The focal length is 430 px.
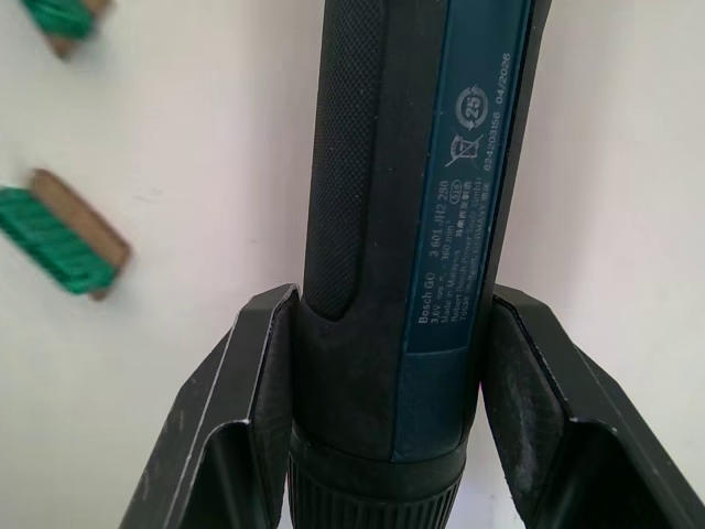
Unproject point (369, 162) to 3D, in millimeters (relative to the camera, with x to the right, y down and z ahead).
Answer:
(3, -15, 66)

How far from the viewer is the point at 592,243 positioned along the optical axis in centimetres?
10.8

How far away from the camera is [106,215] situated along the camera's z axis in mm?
138

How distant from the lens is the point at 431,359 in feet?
0.241

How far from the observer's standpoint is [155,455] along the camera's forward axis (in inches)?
2.24

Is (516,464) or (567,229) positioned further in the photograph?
(567,229)

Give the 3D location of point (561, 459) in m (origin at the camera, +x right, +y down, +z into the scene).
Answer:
(0.029, 0.028, 0.060)

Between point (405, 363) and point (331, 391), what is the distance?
0.59 inches

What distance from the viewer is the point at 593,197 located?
10.5 cm

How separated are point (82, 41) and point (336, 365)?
0.123 m

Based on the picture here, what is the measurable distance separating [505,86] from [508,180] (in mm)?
14

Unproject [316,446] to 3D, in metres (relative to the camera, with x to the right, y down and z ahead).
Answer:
(-0.007, 0.035, 0.082)

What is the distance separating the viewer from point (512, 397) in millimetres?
73

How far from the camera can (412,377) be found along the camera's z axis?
0.074 m

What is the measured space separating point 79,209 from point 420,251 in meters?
0.124

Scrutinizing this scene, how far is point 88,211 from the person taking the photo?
0.139m

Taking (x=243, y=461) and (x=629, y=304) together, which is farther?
(x=629, y=304)

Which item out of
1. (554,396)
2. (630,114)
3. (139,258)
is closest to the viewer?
(554,396)

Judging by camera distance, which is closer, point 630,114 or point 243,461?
point 243,461

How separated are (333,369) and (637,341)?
87mm

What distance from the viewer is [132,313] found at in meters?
0.144

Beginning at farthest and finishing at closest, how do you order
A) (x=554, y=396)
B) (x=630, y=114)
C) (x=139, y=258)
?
(x=139, y=258), (x=630, y=114), (x=554, y=396)
